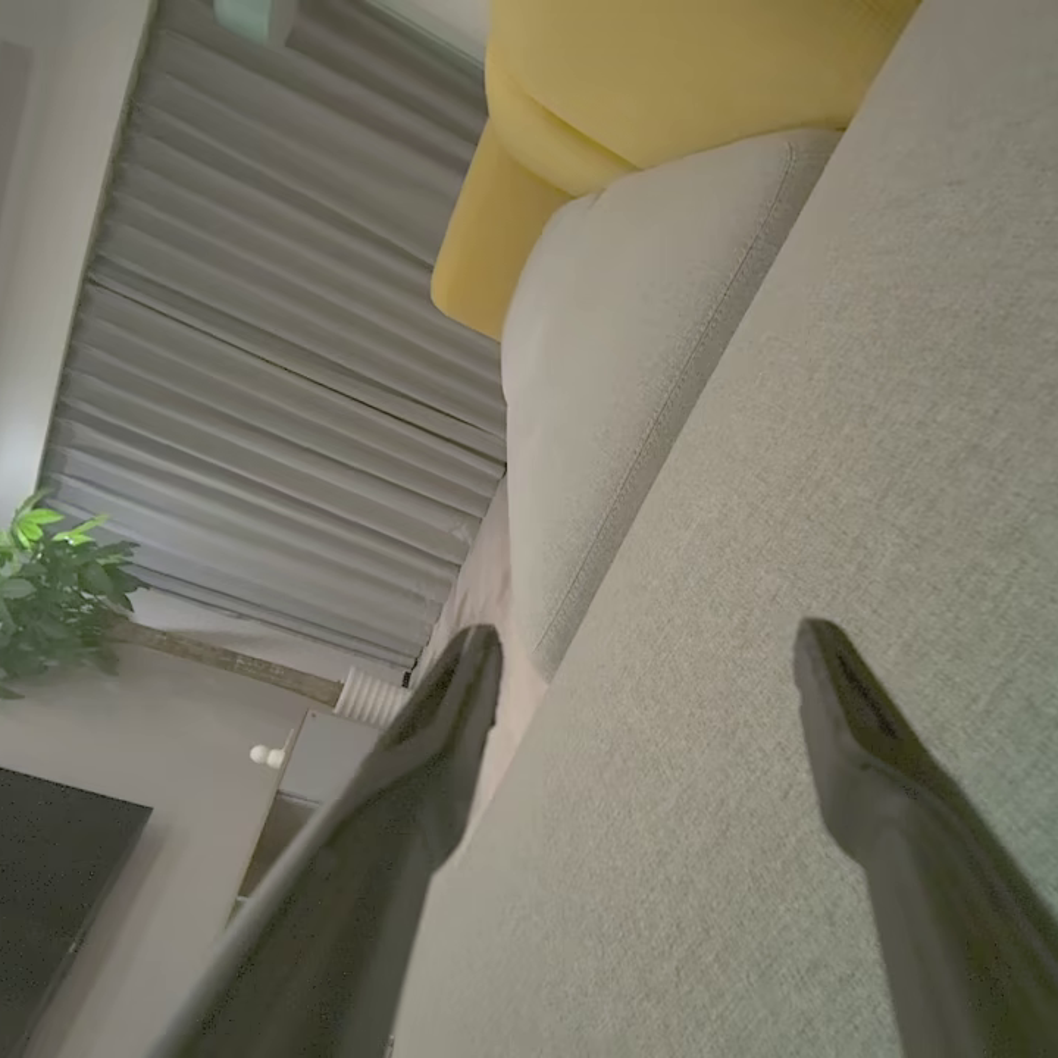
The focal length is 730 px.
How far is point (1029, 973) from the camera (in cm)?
5.6
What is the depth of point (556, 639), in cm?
70.7
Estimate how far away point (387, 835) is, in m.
0.07
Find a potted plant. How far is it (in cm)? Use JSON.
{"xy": [34, 589], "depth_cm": 281.8}
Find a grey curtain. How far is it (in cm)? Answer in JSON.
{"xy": [284, 398], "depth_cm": 350.5}
